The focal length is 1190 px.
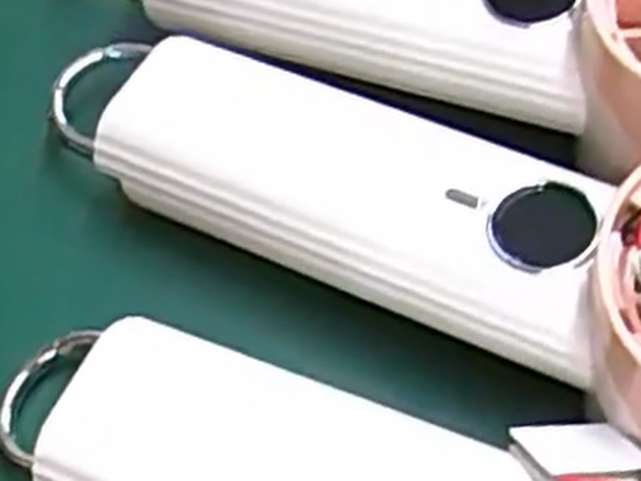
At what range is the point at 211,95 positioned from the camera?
0.889ft

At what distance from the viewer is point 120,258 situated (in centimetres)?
27.5

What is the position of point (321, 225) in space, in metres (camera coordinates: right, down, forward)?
(0.000, -0.003, 0.240)

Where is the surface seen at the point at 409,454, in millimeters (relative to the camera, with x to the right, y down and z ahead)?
(16, 39, 217)

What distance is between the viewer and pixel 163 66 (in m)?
0.28

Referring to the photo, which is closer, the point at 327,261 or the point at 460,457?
the point at 460,457

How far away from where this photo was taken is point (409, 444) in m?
0.22

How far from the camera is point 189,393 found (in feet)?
0.76

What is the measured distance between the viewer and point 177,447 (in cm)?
22.2

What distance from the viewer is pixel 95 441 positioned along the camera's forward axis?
223 mm

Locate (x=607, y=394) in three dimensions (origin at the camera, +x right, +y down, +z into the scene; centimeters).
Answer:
(5.5, 3.0, 22.7)

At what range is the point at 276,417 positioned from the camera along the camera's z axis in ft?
0.74

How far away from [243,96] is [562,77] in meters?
0.07

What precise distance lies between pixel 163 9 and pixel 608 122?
0.358 feet

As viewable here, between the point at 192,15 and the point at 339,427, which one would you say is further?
the point at 192,15

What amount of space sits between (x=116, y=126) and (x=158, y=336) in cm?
5.0

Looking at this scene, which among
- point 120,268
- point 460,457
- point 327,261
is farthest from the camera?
point 120,268

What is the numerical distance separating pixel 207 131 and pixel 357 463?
0.09 metres

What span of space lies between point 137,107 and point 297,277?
0.176ft

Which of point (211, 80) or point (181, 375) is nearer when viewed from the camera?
point (181, 375)

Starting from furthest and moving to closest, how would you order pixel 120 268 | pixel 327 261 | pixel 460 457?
pixel 120 268
pixel 327 261
pixel 460 457

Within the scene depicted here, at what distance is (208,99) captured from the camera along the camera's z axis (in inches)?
10.62
